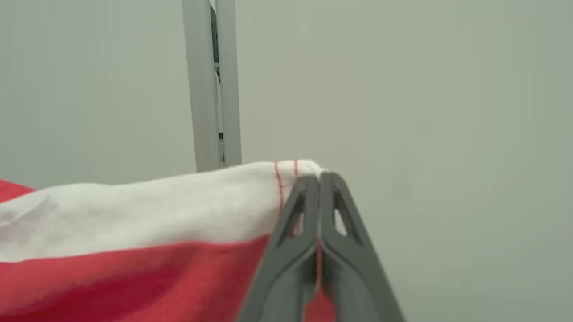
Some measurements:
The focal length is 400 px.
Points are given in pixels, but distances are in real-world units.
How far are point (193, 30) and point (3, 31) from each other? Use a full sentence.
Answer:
The direct distance between point (193, 30) and point (3, 31) works out to 0.267m.
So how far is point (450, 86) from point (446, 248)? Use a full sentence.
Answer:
The estimated distance from point (446, 248) to point (450, 86) is 0.203m.
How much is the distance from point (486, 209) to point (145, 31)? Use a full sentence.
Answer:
A string stretched from point (486, 209) to point (145, 31) would measure 0.466m.
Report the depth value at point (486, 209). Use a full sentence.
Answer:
The depth at point (486, 209) is 0.462m.
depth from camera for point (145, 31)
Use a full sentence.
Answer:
The camera is separated from point (145, 31) by 0.493m.
